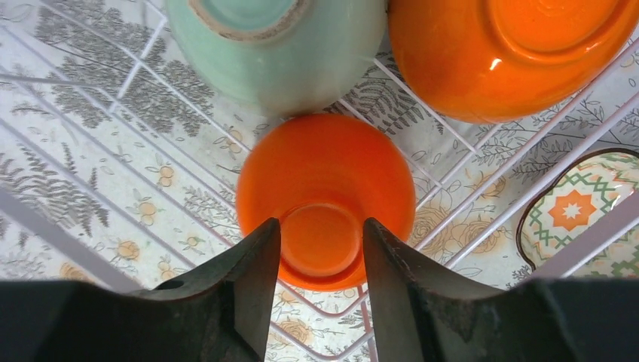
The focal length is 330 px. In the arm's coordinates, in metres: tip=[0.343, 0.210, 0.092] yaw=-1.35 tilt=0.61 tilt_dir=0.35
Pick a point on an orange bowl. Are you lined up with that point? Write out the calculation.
Orange bowl: at (496, 56)
Spot straight below the gripper: (321, 220)
Error right in the image ≈ 0.074 m
Error up in the image ≈ 0.074 m
Image right, in the arm's axes = (cos(yaw), sin(yaw)) = (cos(-1.35), sin(-1.35)) = (0.219, -0.976)
Image up, in the arm's axes = (-sin(yaw), cos(yaw)) = (0.976, 0.219)
Move = error right × image right + error up × image up = 0.074 × (0.219, -0.976) + 0.074 × (0.976, 0.219) = (0.088, -0.056) m
Goal = tip + move = (0.343, 0.210) + (0.088, -0.056) = (0.431, 0.154) m
Distance to move = √(0.088² + (-0.056)²) = 0.104 m
Lined up (within 0.02 m)? 0.104 ≥ 0.02, so no
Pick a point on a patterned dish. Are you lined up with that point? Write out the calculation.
Patterned dish: at (597, 181)
Spot straight below the gripper: (321, 220)
Error right in the image ≈ 0.176 m
Error up in the image ≈ 0.002 m
Image right, in the arm's axes = (cos(yaw), sin(yaw)) = (cos(-1.35), sin(-1.35)) = (0.219, -0.976)
Image up, in the arm's axes = (-sin(yaw), cos(yaw)) = (0.976, 0.219)
Move = error right × image right + error up × image up = 0.176 × (0.219, -0.976) + 0.002 × (0.976, 0.219) = (0.040, -0.171) m
Goal = tip + move = (0.343, 0.210) + (0.040, -0.171) = (0.383, 0.039) m
Distance to move = √(0.040² + (-0.171)²) = 0.176 m
Lined up (within 0.02 m)? 0.176 ≥ 0.02, so no
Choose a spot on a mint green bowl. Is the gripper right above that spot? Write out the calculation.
Mint green bowl: at (280, 52)
Spot straight below the gripper: (321, 220)
Error right in the image ≈ -0.019 m
Error up in the image ≈ 0.076 m
Image right, in the arm's axes = (cos(yaw), sin(yaw)) = (cos(-1.35), sin(-1.35)) = (0.219, -0.976)
Image up, in the arm's axes = (-sin(yaw), cos(yaw)) = (0.976, 0.219)
Move = error right × image right + error up × image up = -0.019 × (0.219, -0.976) + 0.076 × (0.976, 0.219) = (0.070, 0.035) m
Goal = tip + move = (0.343, 0.210) + (0.070, 0.035) = (0.413, 0.245) m
Distance to move = √(0.070² + 0.035²) = 0.078 m
Lined up (within 0.02 m)? 0.078 ≥ 0.02, so no
